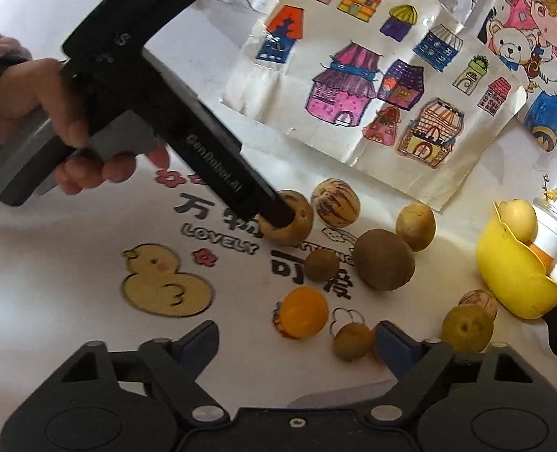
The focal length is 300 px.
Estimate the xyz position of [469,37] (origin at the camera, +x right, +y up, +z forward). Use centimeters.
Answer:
(23.8, 25.2, 27.9)

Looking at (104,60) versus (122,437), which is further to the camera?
(104,60)

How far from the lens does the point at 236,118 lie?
37.8 cm

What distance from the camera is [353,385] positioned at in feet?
0.595

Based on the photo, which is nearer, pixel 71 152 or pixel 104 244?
pixel 71 152

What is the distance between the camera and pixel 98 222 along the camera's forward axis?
206 millimetres

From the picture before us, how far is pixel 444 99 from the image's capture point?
1.111 feet

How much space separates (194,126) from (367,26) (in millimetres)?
290

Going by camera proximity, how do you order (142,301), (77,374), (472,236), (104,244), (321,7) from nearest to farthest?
1. (77,374)
2. (142,301)
3. (104,244)
4. (321,7)
5. (472,236)

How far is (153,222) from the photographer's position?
23.1 centimetres

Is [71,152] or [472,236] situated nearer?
[71,152]

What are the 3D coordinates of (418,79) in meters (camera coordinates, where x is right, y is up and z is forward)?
(0.173, 0.192, 0.327)

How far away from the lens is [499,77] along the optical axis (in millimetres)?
302

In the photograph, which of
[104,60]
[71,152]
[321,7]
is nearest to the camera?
[104,60]

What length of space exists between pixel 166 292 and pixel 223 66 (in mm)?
286

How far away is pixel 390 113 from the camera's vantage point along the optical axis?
0.356 metres

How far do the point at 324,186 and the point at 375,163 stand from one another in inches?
5.05

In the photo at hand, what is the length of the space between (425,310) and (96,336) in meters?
0.289

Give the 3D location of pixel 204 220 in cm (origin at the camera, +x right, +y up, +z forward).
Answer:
(-6.3, 0.5, 25.6)

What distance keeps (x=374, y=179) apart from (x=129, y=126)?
34.7 centimetres

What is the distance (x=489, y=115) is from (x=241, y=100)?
1.125 ft

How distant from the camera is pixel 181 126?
125 millimetres

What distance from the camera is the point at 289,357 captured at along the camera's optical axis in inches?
7.21
